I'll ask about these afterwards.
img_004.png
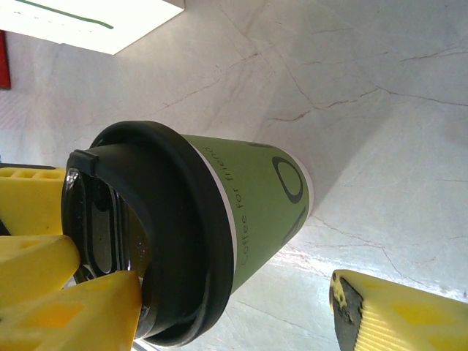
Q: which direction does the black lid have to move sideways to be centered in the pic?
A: right
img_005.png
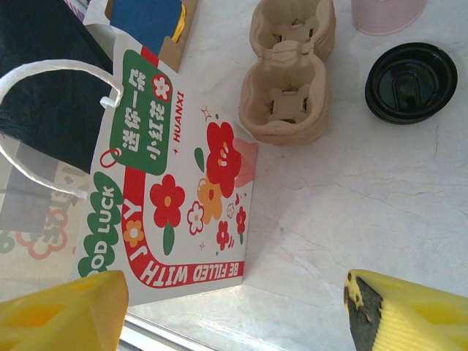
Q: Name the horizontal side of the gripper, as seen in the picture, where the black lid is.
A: right
